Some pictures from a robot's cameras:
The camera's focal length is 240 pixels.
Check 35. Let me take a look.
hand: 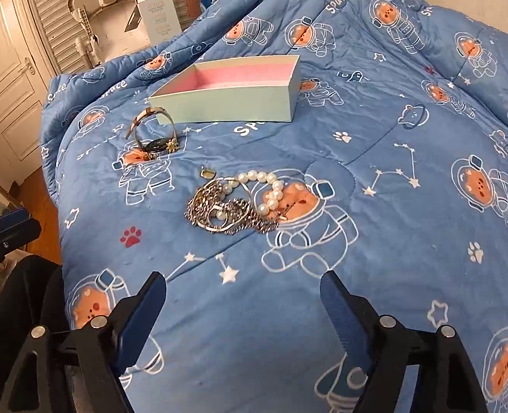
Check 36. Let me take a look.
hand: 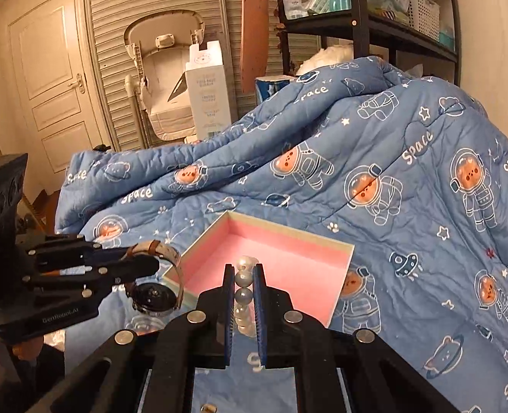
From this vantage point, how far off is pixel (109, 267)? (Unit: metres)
0.143 m

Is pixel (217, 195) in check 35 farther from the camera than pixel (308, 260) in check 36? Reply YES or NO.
NO

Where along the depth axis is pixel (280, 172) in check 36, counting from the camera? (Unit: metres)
0.417 m

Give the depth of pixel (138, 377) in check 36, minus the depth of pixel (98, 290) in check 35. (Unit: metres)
-0.100 m

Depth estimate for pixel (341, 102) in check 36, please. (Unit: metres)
0.415 m

